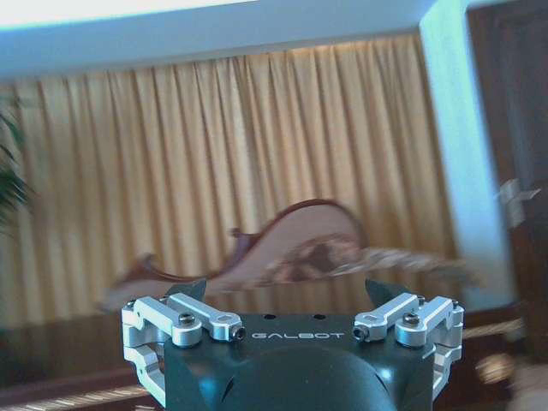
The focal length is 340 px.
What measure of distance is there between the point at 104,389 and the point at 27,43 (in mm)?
2342

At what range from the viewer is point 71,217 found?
258.5cm

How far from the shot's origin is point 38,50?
211.7 centimetres

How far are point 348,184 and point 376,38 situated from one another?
1250 mm

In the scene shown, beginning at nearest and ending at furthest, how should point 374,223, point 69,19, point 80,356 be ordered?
1. point 80,356
2. point 69,19
3. point 374,223

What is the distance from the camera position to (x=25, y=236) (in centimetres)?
255.0

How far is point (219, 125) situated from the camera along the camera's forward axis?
265.0cm

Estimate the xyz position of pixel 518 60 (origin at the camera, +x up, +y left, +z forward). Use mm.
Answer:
(807, -1360, 1828)

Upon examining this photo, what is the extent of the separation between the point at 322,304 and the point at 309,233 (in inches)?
54.01

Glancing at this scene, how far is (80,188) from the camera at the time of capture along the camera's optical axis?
8.522ft

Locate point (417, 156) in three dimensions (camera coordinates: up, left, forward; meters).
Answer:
(0.426, -1.225, 2.789)

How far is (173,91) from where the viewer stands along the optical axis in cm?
267.1

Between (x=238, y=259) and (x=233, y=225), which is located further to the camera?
(x=233, y=225)

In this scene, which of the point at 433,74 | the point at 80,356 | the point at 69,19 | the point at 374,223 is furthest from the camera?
the point at 374,223

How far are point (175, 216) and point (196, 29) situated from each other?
4.378 ft

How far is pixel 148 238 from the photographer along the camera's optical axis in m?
2.611

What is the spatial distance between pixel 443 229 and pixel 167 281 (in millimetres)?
2180

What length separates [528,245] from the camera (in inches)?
70.56

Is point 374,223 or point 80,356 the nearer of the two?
point 80,356

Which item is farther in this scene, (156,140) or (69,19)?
(156,140)

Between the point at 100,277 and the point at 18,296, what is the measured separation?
616 mm

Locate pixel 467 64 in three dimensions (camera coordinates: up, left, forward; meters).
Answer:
(0.850, -1.175, 1.982)

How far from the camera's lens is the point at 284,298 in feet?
2.636
